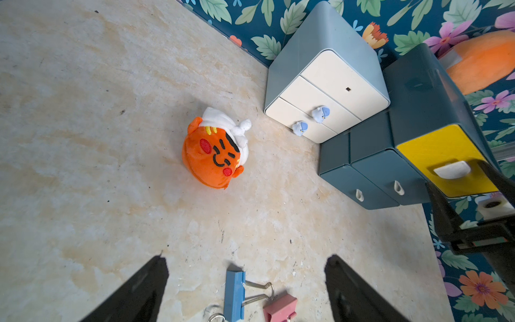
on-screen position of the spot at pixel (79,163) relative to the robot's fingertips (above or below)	Above
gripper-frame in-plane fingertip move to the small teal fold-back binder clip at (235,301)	18 mm to the left, 165 mm down
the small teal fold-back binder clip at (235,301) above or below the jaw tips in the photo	Below
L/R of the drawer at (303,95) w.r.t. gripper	Right
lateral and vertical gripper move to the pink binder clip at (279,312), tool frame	43 mm to the right, 203 mm down
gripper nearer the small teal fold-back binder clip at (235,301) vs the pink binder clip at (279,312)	The small teal fold-back binder clip
